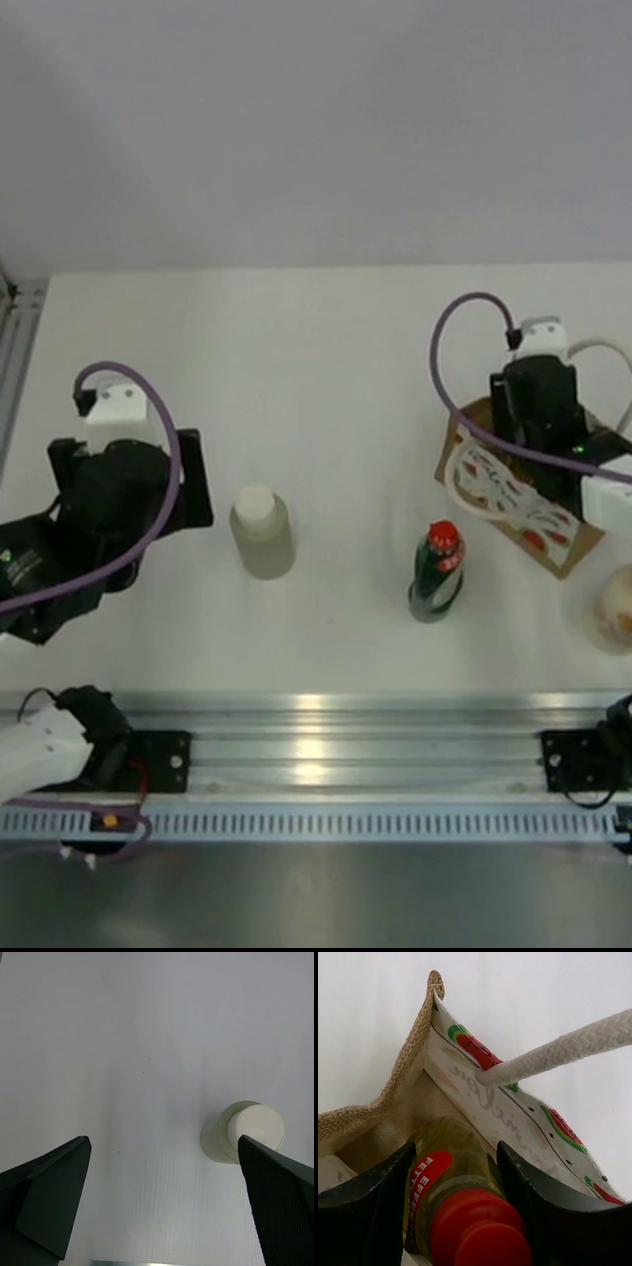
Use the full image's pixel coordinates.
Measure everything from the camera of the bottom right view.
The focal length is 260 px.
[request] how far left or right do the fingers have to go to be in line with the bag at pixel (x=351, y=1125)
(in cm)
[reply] Left by 5.5cm.
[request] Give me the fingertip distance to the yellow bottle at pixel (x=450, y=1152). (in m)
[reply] 0.034m.
